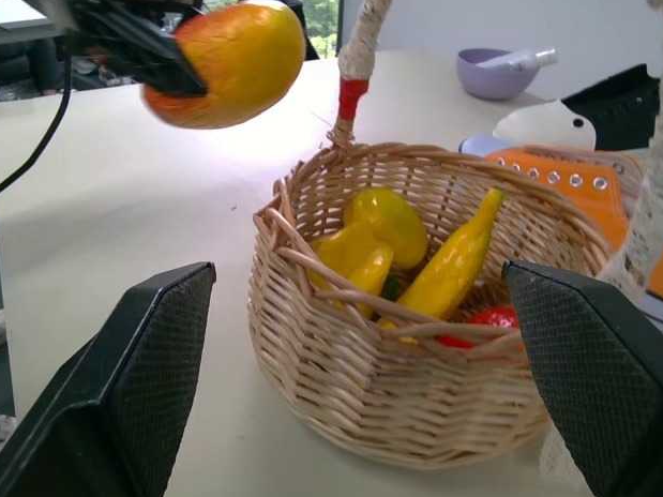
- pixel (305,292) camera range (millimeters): 181
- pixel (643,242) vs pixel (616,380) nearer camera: pixel (616,380)
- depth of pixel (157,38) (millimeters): 209
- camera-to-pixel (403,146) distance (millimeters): 290
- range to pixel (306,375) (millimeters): 206
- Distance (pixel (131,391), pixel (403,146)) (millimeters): 259
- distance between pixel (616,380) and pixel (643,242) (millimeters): 105
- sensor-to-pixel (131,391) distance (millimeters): 60
